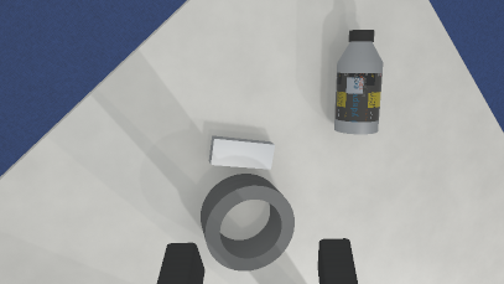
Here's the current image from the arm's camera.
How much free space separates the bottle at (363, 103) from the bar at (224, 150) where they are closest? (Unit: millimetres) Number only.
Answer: 80
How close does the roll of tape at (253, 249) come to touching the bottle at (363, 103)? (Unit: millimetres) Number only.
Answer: 105
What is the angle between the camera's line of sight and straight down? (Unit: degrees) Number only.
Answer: 19
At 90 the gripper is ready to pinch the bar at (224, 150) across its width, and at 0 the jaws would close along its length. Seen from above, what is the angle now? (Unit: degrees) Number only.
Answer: 12
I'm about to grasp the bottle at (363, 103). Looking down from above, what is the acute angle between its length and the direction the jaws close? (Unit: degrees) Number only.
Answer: 87
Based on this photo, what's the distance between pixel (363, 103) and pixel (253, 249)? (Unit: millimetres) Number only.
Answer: 227
